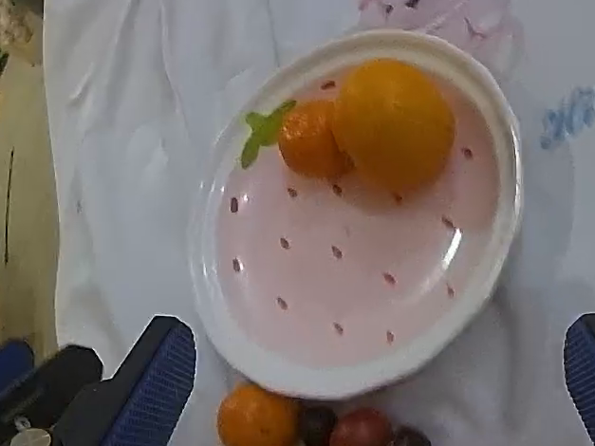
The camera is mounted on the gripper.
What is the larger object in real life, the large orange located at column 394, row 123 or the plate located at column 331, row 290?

the plate

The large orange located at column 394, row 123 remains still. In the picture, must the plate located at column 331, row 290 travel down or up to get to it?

up

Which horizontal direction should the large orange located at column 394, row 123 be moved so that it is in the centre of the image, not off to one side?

left

